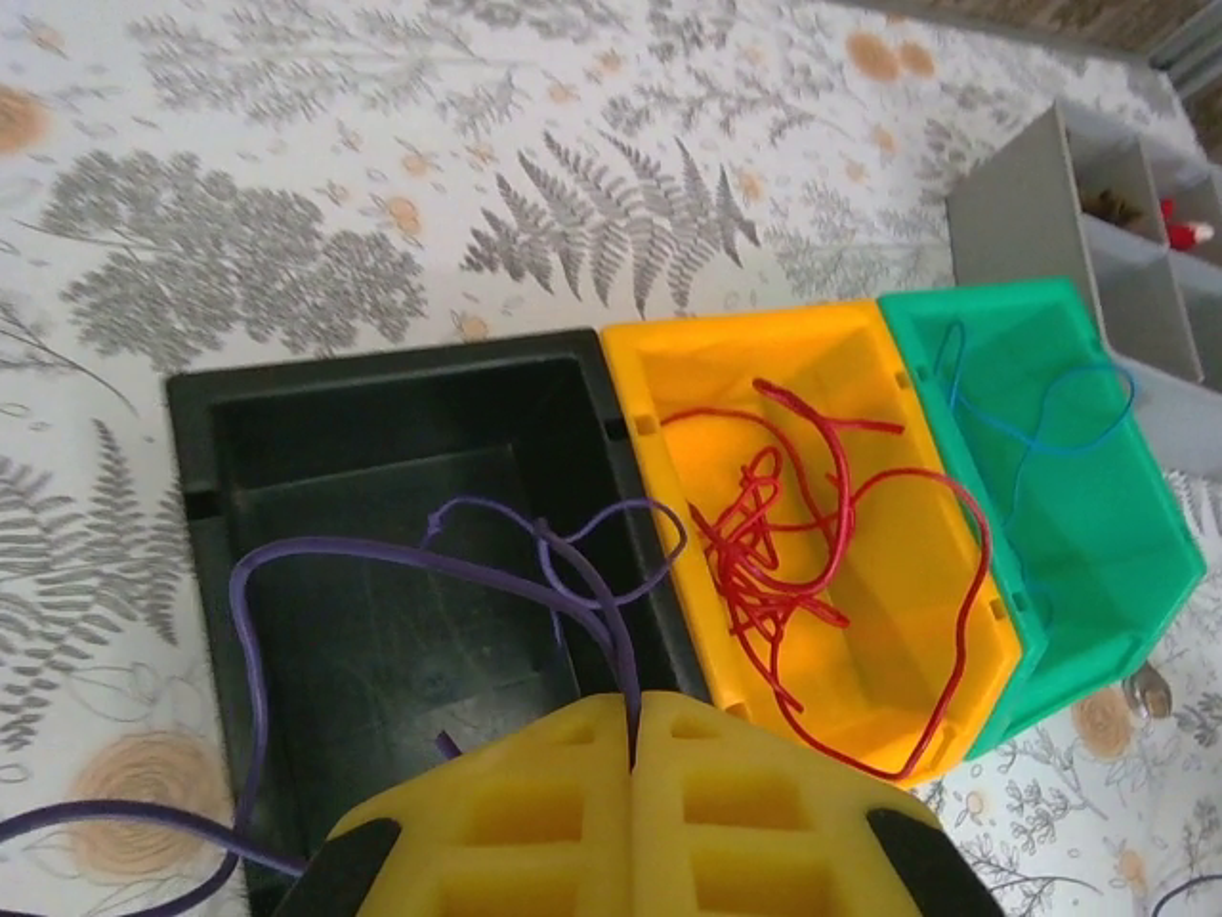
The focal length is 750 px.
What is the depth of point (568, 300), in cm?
32.6
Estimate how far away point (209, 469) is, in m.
0.177
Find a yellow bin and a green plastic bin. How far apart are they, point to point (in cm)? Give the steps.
Yellow bin: at (867, 679), depth ~ 31.1 cm
Green plastic bin: at (1096, 564), depth ~ 33.8 cm
Difference across the image ~ 12.3 cm
Depth difference = 33.8 - 31.1 = 2.7 cm
Straight-line distance = sqrt(difference across the image**2 + depth difference**2) = sqrt(12.3**2 + 2.7**2) = 12.6 cm
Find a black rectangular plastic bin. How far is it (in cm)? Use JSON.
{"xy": [384, 658], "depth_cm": 25.0}
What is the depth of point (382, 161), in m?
0.313
